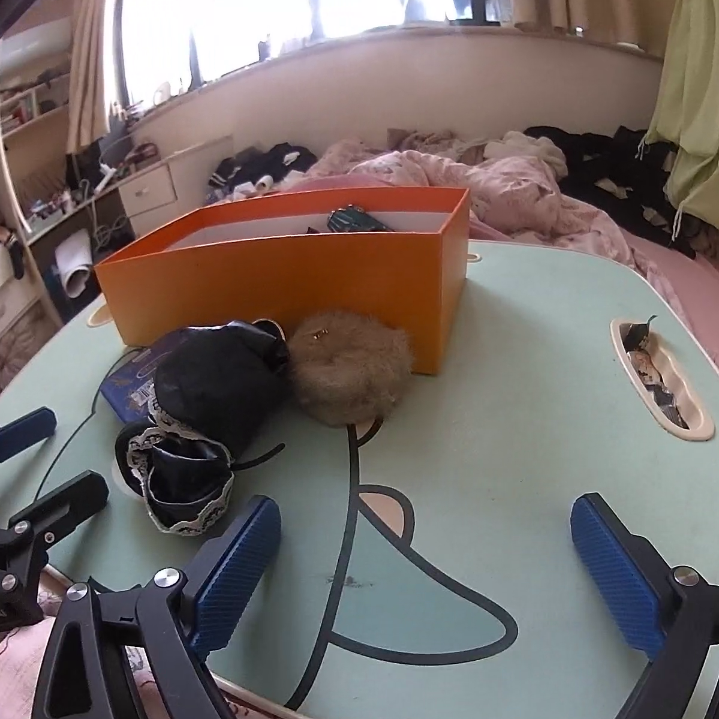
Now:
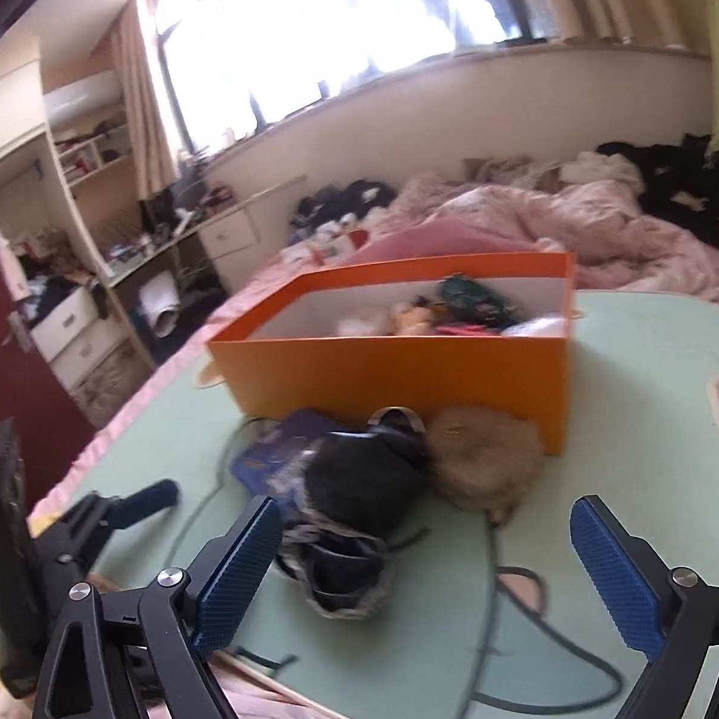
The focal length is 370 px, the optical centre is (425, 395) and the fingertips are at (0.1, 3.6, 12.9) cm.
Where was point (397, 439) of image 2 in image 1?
[252, 335]
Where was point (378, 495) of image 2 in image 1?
[225, 390]
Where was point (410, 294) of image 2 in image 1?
[302, 227]
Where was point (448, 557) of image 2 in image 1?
[305, 473]
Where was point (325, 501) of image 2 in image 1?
[171, 399]
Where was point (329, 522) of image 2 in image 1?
[172, 423]
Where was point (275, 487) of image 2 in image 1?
[136, 400]
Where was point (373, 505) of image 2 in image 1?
[221, 405]
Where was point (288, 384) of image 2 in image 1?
[164, 305]
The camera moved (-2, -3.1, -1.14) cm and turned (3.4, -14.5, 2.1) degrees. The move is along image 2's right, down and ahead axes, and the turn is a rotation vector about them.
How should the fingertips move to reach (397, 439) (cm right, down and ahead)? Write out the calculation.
In image 1: (252, 335)
Lens distortion: large, but it has little effect on this depth
With the camera's turn undone = (252, 335) rotated by (-3.4, 14.5, -2.1) degrees = (355, 365)
Parallax in y = 365 - 439 = -74 px
Pixels from centre = 365 - 395 = -30 px
Depth = (focal length · move down - pixels from centre · move ahead) / parallax = (370 · (-3.1) - (-30) · (-1.14)) / (-74) = (-1147 - 34.2) / (-74) = -1181.2 / (-74) = 16.0 cm
Right of the camera = (x - centre x) · depth / focal length = (397 - 425) · 16.0 / 370 = -1.2 cm
Down from the camera = (y - centre y) · depth / focal length = (439 - 395) · 16.0 / 370 = 1.9 cm
From the fingertips = (right, down, depth) - fingertips = (-1.2, 1.9, 16.0) - (0.1, 3.6, 12.9) = (-1.3, -1.7, 3.1) cm
Between the fingers? no
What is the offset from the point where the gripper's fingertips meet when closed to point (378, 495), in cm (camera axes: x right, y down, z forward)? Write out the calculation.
In image 1: (225, 390)
Lens distortion: large, but it has little effect on this depth
With the camera's turn undone = (225, 390) rotated by (-3.4, 14.5, -2.1) degrees = (334, 417)
Parallax in y = 417 - 495 = -78 px
Pixels from centre = 417 - 395 = 22 px
Depth = (focal length · move down - pixels from centre · move ahead) / parallax = (370 · (-3.1) - 22 · (-1.14)) / (-78) = (-1147 - (-25.08)) / (-78) = -1121.92 / (-78) = 14.4 cm
Right of the camera = (x - centre x) · depth / focal length = (378 - 425) · 14.4 / 370 = -1.8 cm
Down from the camera = (y - centre y) · depth / focal length = (495 - 395) · 14.4 / 370 = 3.9 cm
From the fingertips = (right, down, depth) - fingertips = (-1.8, 3.9, 14.4) - (0.1, 3.6, 12.9) = (-1.9, 0.3, 1.5) cm
Between the fingers? maybe
